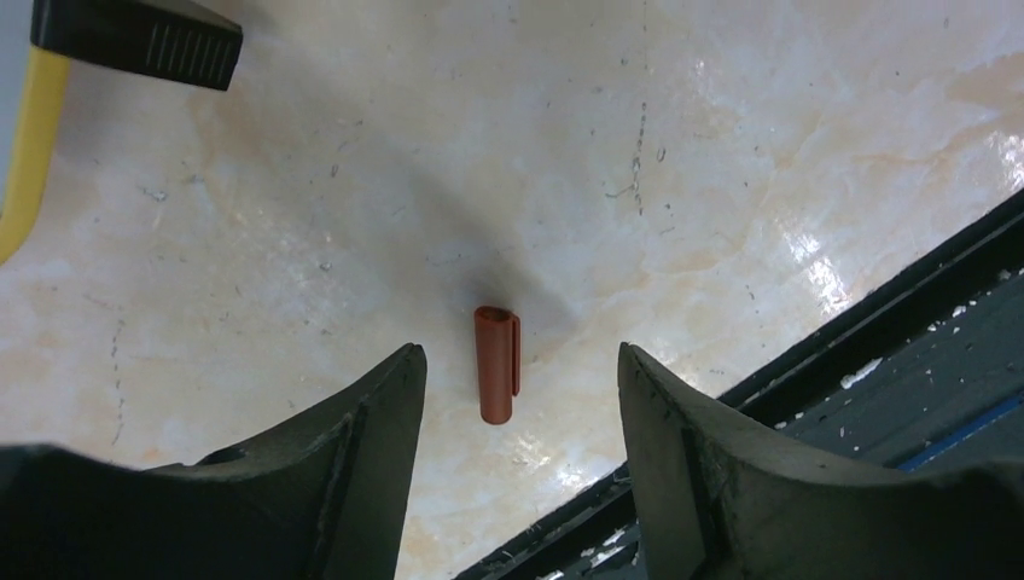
<question>Point to a red-brown marker cap.</question>
<answer>(496, 380)</answer>
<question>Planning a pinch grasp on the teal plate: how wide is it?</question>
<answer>no teal plate in view</answer>
